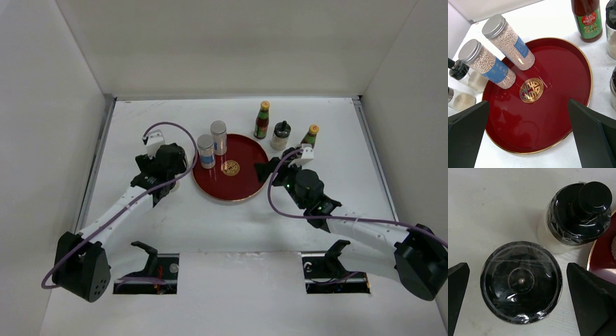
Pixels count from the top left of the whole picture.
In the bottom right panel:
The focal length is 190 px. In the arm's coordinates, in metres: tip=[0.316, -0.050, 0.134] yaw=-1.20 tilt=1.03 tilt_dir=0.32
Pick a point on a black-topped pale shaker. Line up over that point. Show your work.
Black-topped pale shaker: at (521, 281)
Going straight down, the gripper lands at: (517, 267)
Gap right in the picture ≈ 0.002 m
Gap up in the picture ≈ -0.011 m
Picture right, in the arm's axes = (cos(yaw), sin(yaw)) = (cos(-1.20), sin(-1.20)) = (0.362, -0.932)
Picture up, in the arm's axes = (-sin(yaw), cos(yaw)) = (0.932, 0.362)
Move = gap right × picture right + gap up × picture up = 0.002 × (0.362, -0.932) + (-0.011) × (0.932, 0.362) = (-0.010, -0.006) m
Target = tip + move = (0.316, -0.050) + (-0.010, -0.006) = (0.306, -0.056) m
Length of the move = √((-0.010)² + (-0.006)²) = 0.012 m
Already lined up (within 0.02 m)? 0.012 < 0.02, so yes
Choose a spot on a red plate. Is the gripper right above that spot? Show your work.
Red plate: at (598, 251)
Going straight down, the gripper lands at: (517, 267)
Gap right in the picture ≈ 0.122 m
Gap up in the picture ≈ 0.027 m
Picture right, in the arm's axes = (cos(yaw), sin(yaw)) = (cos(-1.20), sin(-1.20)) = (0.362, -0.932)
Picture up, in the arm's axes = (-sin(yaw), cos(yaw)) = (0.932, 0.362)
Move = gap right × picture right + gap up × picture up = 0.122 × (0.362, -0.932) + 0.027 × (0.932, 0.362) = (0.069, -0.104) m
Target = tip + move = (0.316, -0.050) + (0.069, -0.104) = (0.385, -0.154) m
Length of the move = √(0.069² + (-0.104)²) = 0.125 m
Lined up (within 0.02 m)? 0.125 ≥ 0.02, so no
